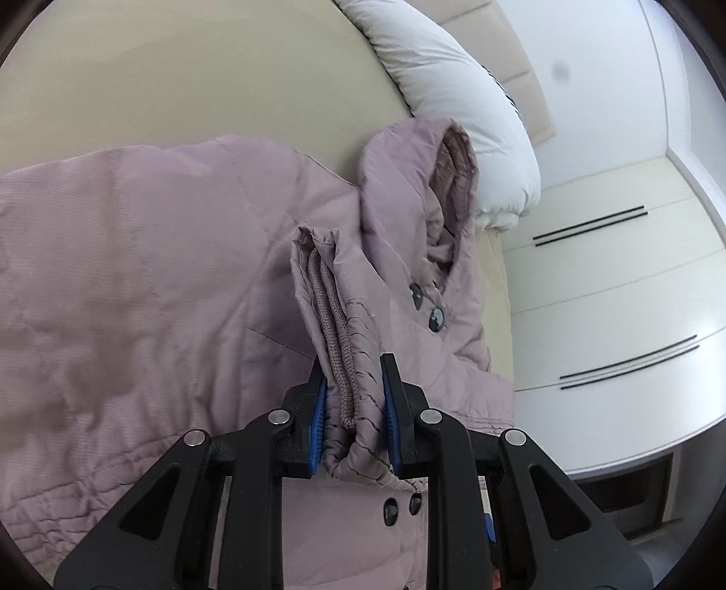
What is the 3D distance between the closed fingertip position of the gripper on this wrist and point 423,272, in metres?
0.124

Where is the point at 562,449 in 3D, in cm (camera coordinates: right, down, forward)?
(110.2, 83.8, 100.7)

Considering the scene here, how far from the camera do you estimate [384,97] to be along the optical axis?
1.342ft

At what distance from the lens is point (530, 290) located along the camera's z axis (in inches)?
60.95

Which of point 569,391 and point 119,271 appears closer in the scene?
point 119,271

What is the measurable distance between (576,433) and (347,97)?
66.95 inches

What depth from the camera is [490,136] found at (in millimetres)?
449

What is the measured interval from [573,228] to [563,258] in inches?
10.27

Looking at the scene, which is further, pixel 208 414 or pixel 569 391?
pixel 569 391

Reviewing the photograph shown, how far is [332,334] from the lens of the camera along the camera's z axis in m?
0.100

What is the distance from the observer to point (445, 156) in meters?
0.335

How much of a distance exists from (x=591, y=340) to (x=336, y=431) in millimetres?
1735

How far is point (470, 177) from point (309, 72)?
248 mm

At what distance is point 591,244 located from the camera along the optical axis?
1355mm

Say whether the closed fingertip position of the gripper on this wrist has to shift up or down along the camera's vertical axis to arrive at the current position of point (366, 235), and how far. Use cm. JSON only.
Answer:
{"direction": "up", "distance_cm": 7.3}

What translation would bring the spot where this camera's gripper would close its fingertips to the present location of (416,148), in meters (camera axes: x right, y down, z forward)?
(0.063, -0.182, 0.127)

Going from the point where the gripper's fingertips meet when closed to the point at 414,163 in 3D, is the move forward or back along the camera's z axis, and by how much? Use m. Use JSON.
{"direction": "forward", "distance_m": 0.115}

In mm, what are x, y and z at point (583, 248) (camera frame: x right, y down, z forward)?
(1508, -285, 1391)

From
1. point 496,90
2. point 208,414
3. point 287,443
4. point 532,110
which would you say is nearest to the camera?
point 287,443

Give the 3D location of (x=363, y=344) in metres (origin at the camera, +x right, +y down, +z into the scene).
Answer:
(0.002, 0.019, 0.099)

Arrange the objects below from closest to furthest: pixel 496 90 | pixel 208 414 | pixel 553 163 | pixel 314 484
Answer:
pixel 208 414 < pixel 314 484 < pixel 496 90 < pixel 553 163

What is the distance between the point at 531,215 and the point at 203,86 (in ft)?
7.228

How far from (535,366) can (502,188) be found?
4.267 ft

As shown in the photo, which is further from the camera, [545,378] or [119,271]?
[545,378]

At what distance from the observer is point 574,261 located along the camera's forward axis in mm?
1411

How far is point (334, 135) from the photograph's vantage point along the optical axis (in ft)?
0.793

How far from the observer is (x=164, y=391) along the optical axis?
7.9cm
